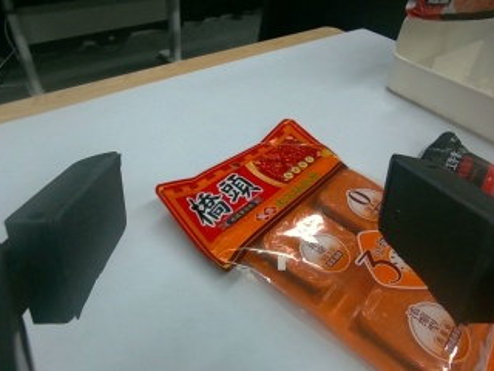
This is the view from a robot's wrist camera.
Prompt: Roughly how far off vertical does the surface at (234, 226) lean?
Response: 78°

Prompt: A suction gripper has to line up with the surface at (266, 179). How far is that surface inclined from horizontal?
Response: 4°

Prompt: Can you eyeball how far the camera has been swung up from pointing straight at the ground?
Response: 47°

